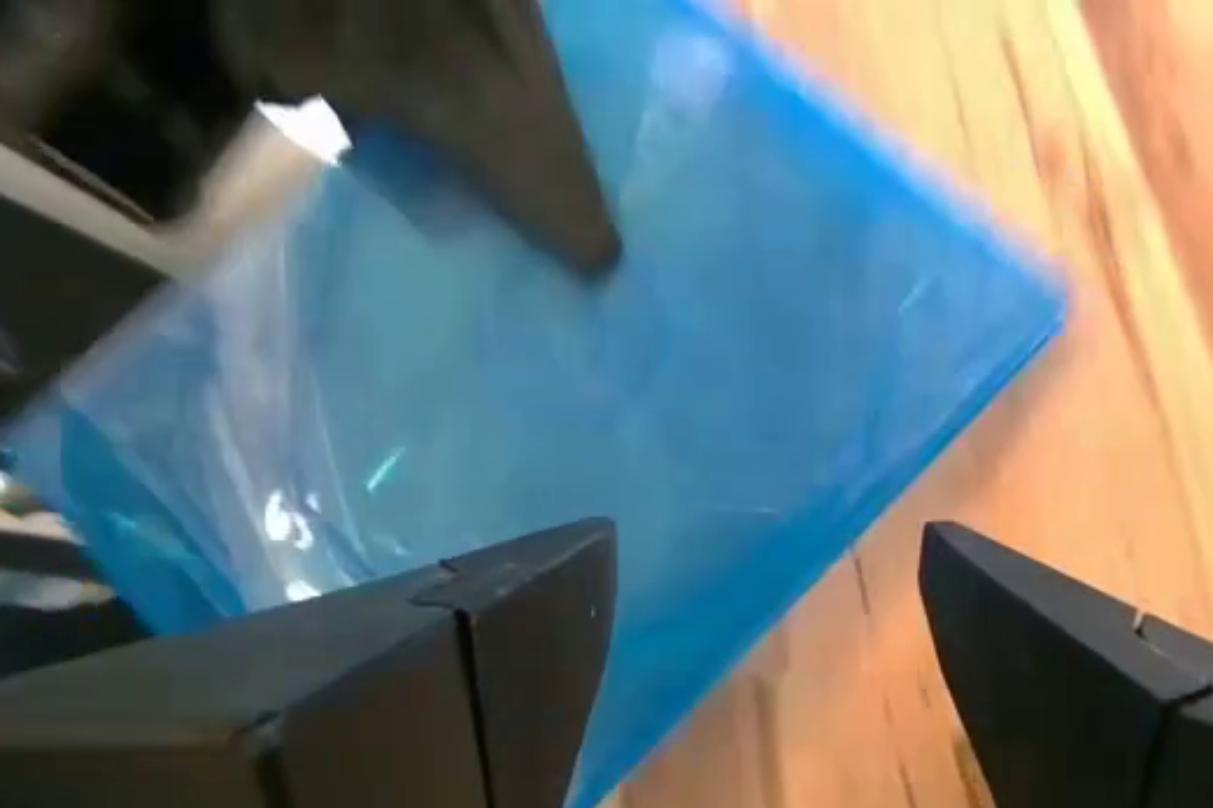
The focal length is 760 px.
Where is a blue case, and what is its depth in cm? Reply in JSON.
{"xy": [850, 324], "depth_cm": 17.5}
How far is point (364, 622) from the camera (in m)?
0.063
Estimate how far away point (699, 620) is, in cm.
16.7
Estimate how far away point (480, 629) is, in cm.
6.4
